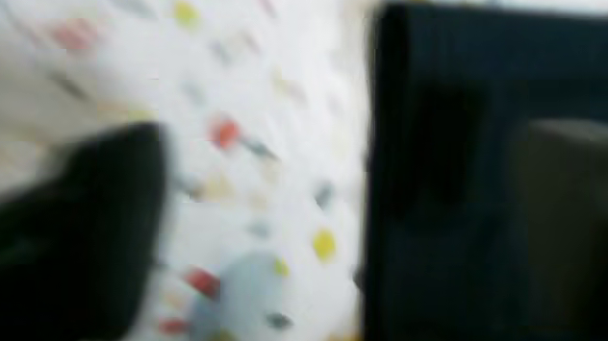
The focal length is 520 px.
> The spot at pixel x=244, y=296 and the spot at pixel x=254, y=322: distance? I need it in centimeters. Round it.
~1 cm
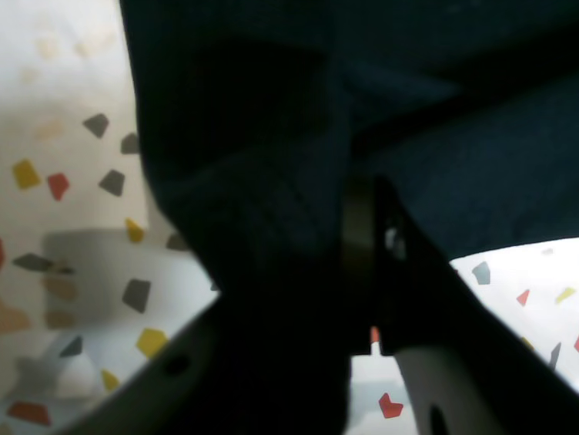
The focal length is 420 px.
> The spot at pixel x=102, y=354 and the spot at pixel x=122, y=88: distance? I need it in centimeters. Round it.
~9 cm
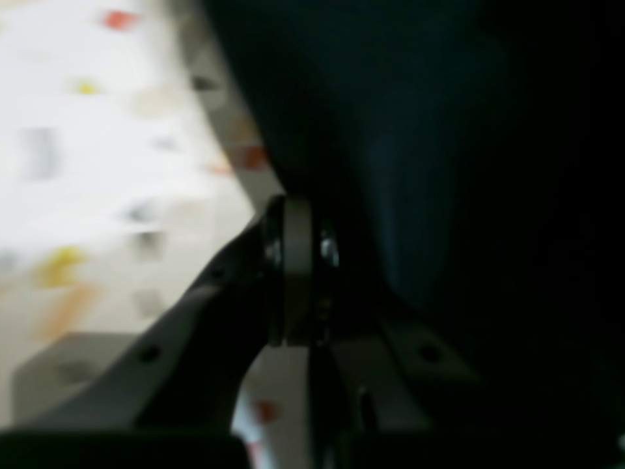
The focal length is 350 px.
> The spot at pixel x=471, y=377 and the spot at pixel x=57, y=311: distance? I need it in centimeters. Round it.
~10 cm
